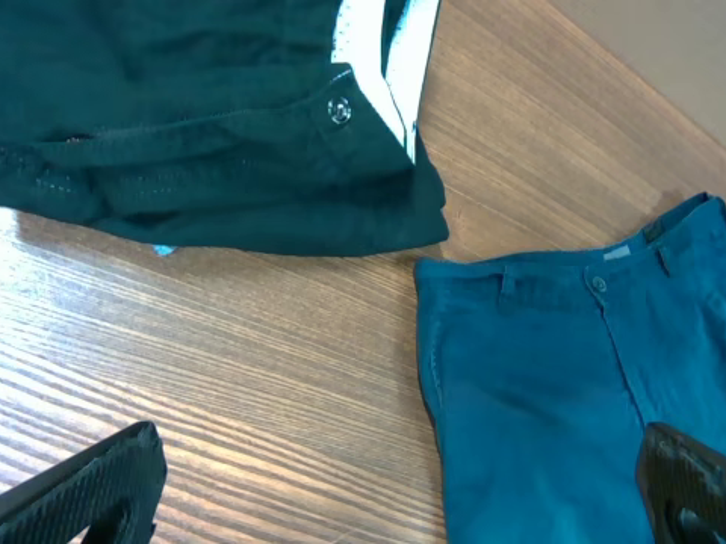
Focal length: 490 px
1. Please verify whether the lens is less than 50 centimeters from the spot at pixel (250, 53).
Yep.
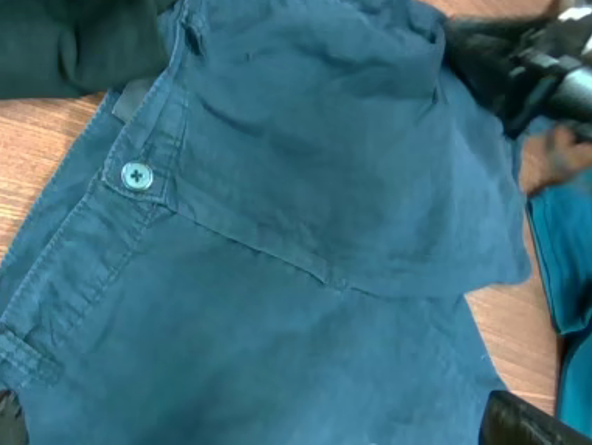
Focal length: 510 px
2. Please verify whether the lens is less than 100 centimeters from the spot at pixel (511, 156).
Yep.
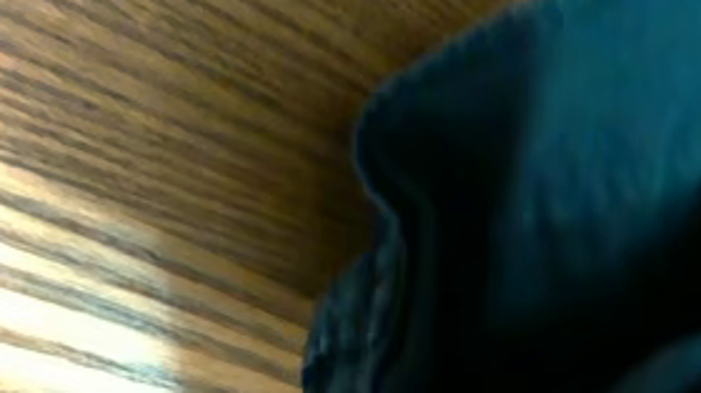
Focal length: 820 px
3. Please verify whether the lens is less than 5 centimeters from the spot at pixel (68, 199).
Nope.
